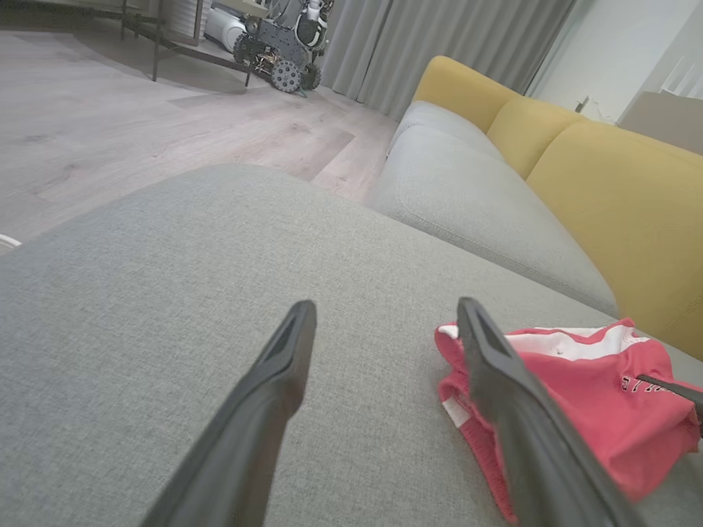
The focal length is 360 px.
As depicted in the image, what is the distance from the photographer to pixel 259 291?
28.2 centimetres

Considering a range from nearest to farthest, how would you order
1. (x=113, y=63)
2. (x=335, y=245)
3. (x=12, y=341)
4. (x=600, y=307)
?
(x=12, y=341) → (x=335, y=245) → (x=600, y=307) → (x=113, y=63)

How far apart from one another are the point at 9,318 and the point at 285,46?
291.8cm

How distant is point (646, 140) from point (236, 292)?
1.28 metres

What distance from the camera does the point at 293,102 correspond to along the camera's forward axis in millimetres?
2427

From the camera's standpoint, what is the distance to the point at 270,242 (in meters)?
0.34

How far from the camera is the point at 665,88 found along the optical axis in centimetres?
147.0

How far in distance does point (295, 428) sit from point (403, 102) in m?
3.68

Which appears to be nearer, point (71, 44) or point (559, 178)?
point (559, 178)

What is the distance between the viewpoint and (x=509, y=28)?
3.03m

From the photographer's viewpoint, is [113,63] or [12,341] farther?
[113,63]

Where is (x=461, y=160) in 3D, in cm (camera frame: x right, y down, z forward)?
(34.3, -32.1, 110.7)

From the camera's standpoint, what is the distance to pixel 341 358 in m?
0.25

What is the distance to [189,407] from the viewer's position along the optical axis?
0.645 ft

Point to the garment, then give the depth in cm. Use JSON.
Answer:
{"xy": [596, 396], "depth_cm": 26.7}

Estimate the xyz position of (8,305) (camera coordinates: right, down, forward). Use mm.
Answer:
(-202, 25, 219)

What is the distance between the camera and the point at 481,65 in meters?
3.20

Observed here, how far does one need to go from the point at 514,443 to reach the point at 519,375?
0.045 ft
